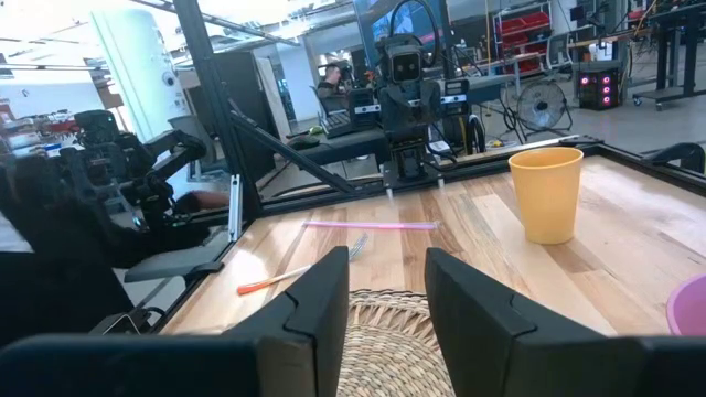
Q: If this image were displayed normally, would the cup show up on the right or left half?
A: Right
Q: If the cup were knocked straight sideways toward the farther of the photo's left and right edges, which edge would it head for, right or left?
A: Left
